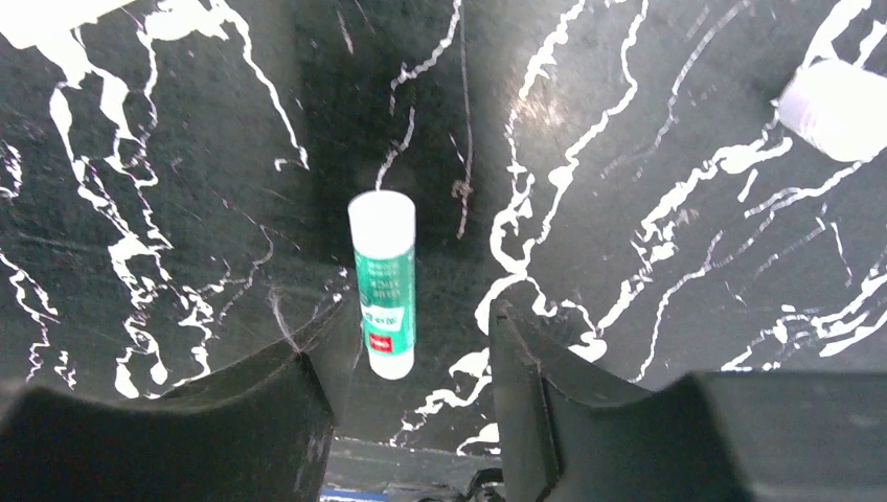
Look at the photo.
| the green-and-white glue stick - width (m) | 0.02 |
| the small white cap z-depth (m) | 0.12 |
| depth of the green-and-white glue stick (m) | 0.14 |
